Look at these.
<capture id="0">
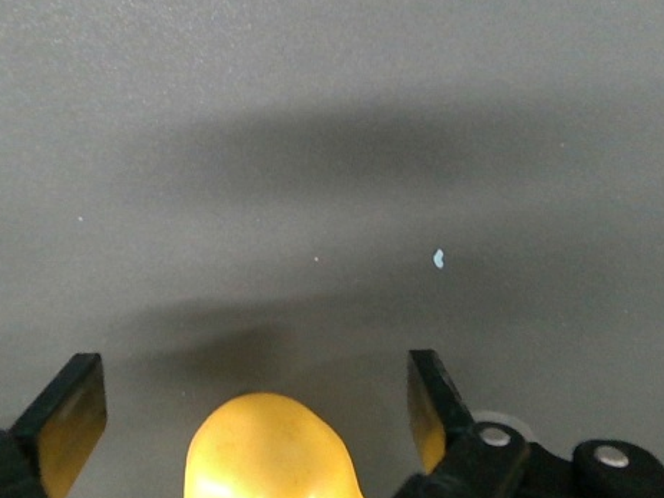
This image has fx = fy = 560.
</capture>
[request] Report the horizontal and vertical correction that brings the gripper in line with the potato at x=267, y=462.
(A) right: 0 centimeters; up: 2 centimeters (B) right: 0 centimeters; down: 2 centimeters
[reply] B
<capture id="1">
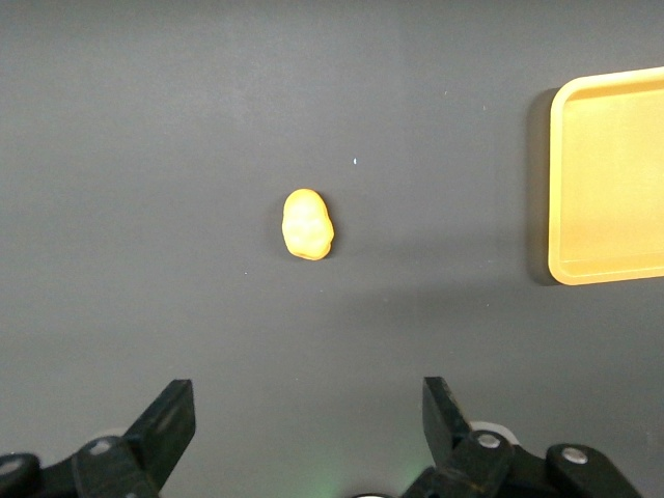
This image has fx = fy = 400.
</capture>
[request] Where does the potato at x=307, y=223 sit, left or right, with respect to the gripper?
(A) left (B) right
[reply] A
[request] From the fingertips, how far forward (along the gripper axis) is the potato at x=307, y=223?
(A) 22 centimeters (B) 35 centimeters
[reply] B
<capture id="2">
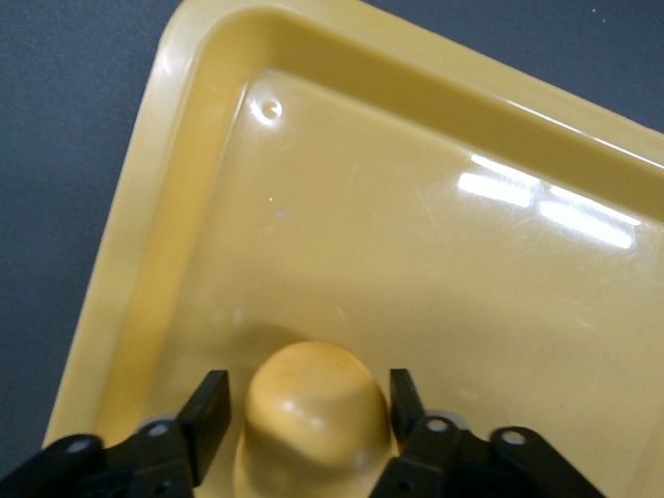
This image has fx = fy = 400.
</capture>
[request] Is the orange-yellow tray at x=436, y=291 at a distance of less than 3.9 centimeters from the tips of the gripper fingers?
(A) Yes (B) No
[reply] B
